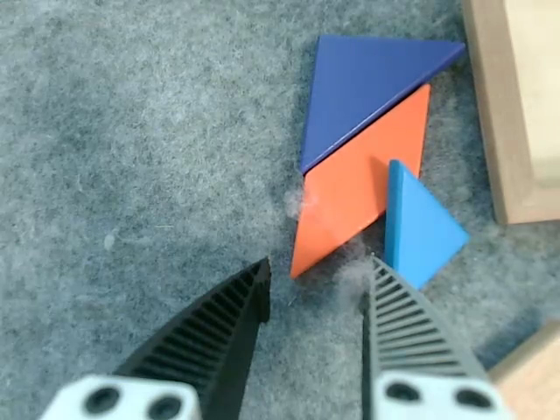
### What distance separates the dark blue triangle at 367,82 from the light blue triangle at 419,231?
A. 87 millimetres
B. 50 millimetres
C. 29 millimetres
B. 50 millimetres

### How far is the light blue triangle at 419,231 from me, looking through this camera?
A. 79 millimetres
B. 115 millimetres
B. 115 millimetres

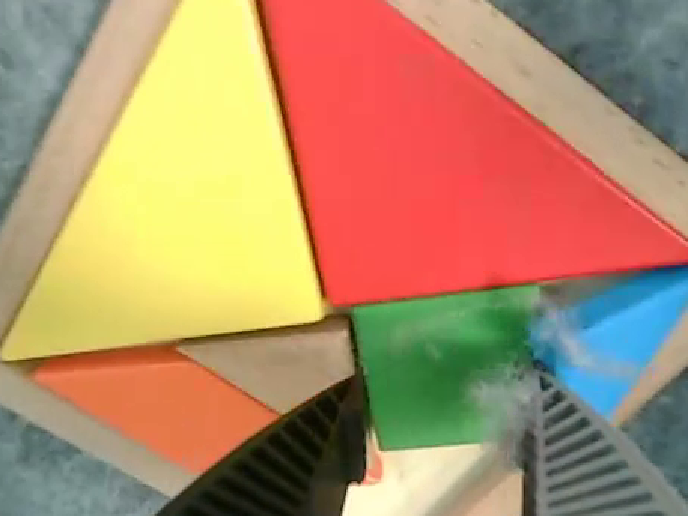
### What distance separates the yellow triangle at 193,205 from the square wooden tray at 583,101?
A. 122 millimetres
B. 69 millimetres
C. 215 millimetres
B. 69 millimetres

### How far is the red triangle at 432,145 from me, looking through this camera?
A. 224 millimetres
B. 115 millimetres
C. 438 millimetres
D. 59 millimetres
B. 115 millimetres

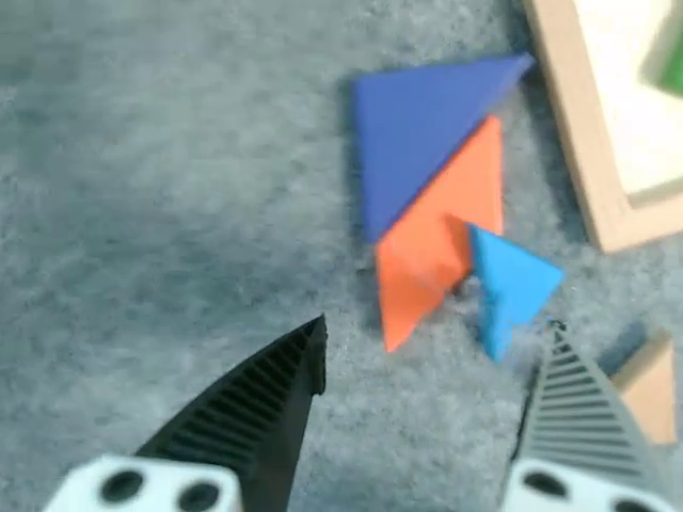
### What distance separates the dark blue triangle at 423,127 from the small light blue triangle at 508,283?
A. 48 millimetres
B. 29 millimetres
A. 48 millimetres

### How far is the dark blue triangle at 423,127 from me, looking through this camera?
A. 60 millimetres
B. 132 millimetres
B. 132 millimetres

